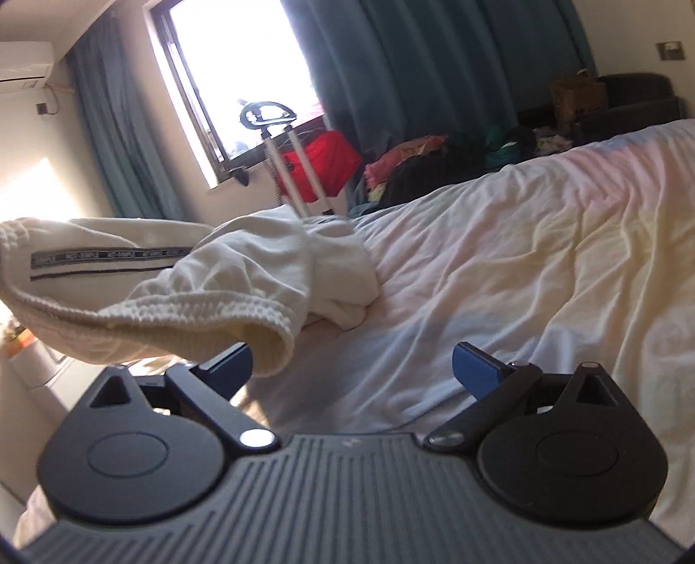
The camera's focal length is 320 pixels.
range offset point (308, 188) behind point (516, 199) = 0.889 metres
range offset point (481, 160) behind point (597, 215) = 0.728 metres
range offset point (415, 141) behind point (349, 325) = 1.055 metres
point (412, 520) z distance from camera = 0.037 metres
dist point (481, 160) to point (349, 325) = 0.983 metres
